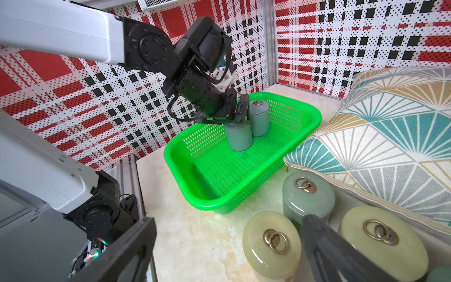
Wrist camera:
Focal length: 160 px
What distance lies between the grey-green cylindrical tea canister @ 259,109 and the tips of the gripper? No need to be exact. around 16 in
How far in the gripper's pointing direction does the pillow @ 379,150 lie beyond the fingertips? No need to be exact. around 5 in
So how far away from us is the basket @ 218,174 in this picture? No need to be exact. around 17 in
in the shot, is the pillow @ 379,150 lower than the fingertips no
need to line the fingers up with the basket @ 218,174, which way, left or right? left
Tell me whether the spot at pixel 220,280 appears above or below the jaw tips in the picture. below
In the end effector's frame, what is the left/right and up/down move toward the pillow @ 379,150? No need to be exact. right 9 in, then down 1 in
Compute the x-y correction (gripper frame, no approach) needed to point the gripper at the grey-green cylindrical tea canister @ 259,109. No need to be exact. right 4 in, then down 2 in
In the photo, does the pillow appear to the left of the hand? no
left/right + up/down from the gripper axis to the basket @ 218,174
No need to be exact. left 1 in, then down 8 in
